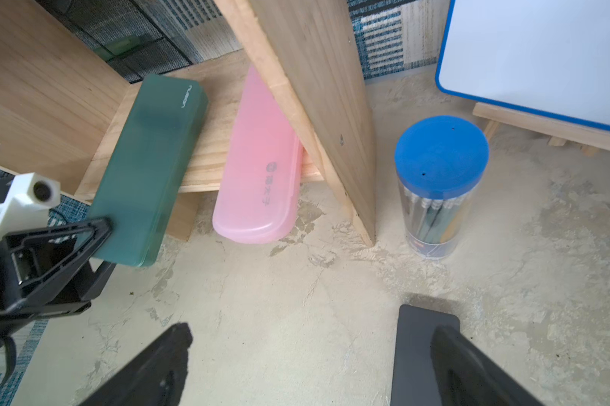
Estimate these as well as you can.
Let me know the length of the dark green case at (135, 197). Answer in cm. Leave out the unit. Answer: 20.8
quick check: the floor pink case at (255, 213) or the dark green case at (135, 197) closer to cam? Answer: floor pink case
